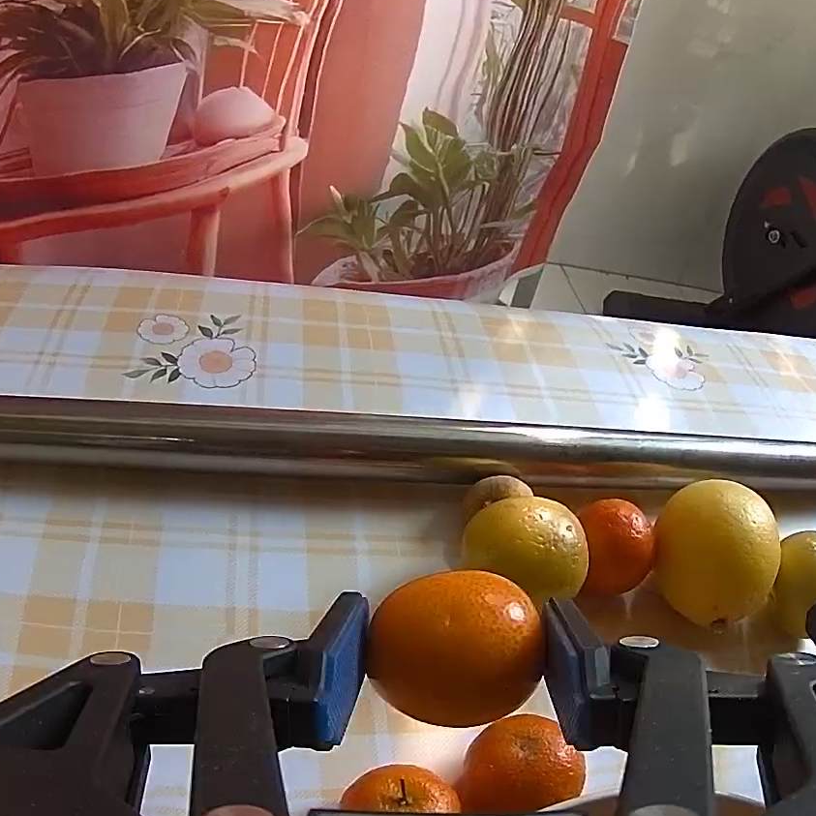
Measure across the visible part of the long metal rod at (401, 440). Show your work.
Actual size ≈ 2.6 cm
Opposite edges: (399, 479), (403, 416)
Apparent size = √((403 - 399)² + (479 - 416)²) = 63 px
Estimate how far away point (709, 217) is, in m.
1.47
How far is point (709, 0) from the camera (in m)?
1.13
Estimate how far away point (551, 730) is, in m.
0.21
